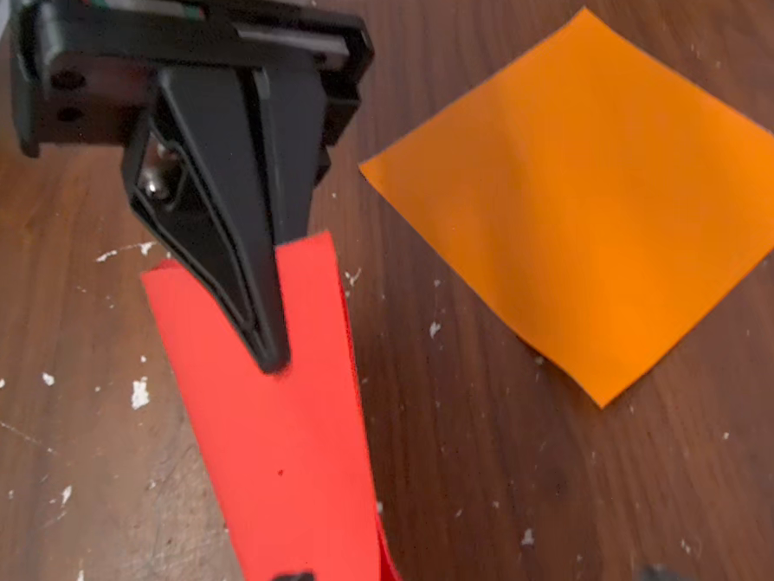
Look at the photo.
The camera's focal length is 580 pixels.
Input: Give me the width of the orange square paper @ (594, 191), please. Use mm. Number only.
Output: 191
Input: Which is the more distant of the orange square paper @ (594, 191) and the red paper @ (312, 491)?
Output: orange square paper
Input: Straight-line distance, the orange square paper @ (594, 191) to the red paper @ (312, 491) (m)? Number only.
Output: 0.232
